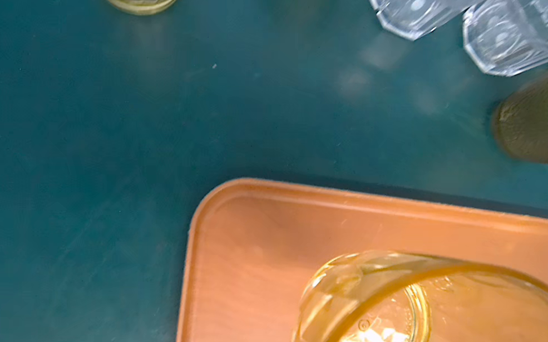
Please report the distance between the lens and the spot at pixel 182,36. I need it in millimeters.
253 millimeters
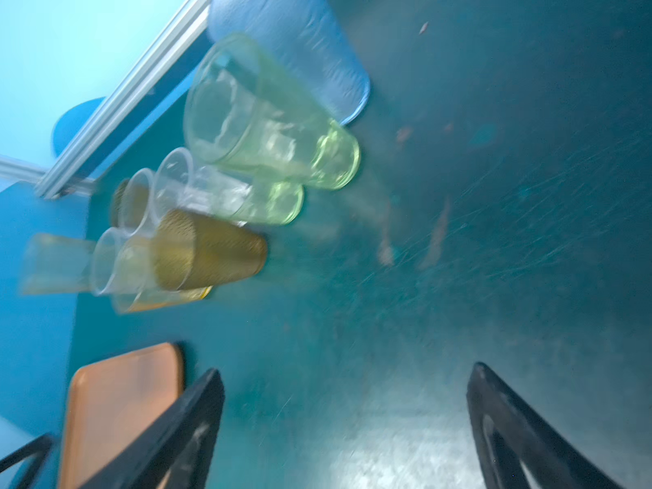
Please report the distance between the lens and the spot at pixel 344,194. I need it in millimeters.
284 millimeters
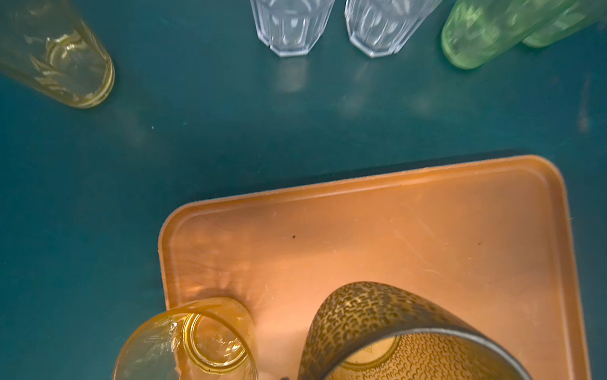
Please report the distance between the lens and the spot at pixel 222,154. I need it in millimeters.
255 millimeters
